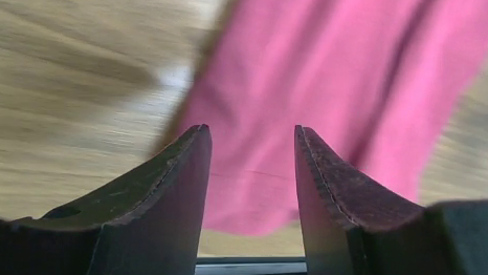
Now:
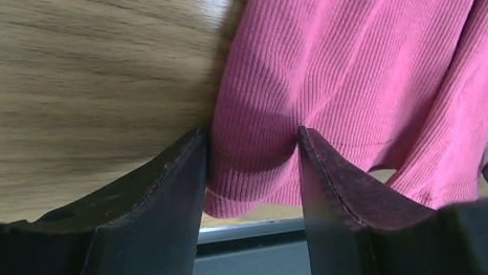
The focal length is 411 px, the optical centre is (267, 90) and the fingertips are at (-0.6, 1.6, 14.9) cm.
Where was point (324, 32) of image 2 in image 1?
[272, 82]
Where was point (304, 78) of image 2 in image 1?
[252, 118]
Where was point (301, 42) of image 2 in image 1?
[253, 87]
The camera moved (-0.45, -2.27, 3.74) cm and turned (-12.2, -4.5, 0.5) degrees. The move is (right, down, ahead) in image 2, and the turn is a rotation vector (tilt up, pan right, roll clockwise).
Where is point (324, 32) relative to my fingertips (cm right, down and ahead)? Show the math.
Match in image 1: (272, 82)
Lens distortion: small
With the camera's turn undone = (272, 82) rotated by (12.2, 4.5, -0.5) degrees = (305, -8)
Shift in y = -8 - 32 = -40 px
Pixels from centre = -8 - 90 = -98 px
Depth = (focal length · move down - pixels from centre · move ahead) / shift = (411 · (-2.27) - (-98) · 3.74) / (-40) = (-932.97 - (-366.52)) / (-40) = -566.45 / (-40) = 14.2 cm
Right of the camera = (x - centre x) · depth / focal length = (324 - 267) · 14.2 / 411 = 2.0 cm
Down from the camera = (y - centre y) · depth / focal length = (32 - 90) · 14.2 / 411 = -2.0 cm
Offset = (right, down, depth) - fingertips = (2.0, -2.0, 14.2) - (-0.6, 1.6, 14.9) = (2.6, -3.6, -0.7) cm
Between the fingers? no
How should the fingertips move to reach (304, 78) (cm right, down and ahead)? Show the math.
Match in image 1: (252, 118)
Lens distortion: small
With the camera's turn undone = (252, 118) rotated by (12.2, 4.5, -0.5) degrees = (284, 30)
Shift in y = 30 - 78 = -48 px
Pixels from centre = 30 - 90 = -60 px
Depth = (focal length · move down - pixels from centre · move ahead) / shift = (411 · (-2.27) - (-60) · 3.74) / (-48) = (-932.97 - (-224.4)) / (-48) = -708.57 / (-48) = 14.8 cm
Right of the camera = (x - centre x) · depth / focal length = (304 - 267) · 14.8 / 411 = 1.3 cm
Down from the camera = (y - centre y) · depth / focal length = (78 - 90) · 14.8 / 411 = -0.4 cm
Offset = (right, down, depth) - fingertips = (1.3, -0.4, 14.8) - (-0.6, 1.6, 14.9) = (1.9, -2.0, -0.1) cm
Between the fingers? no
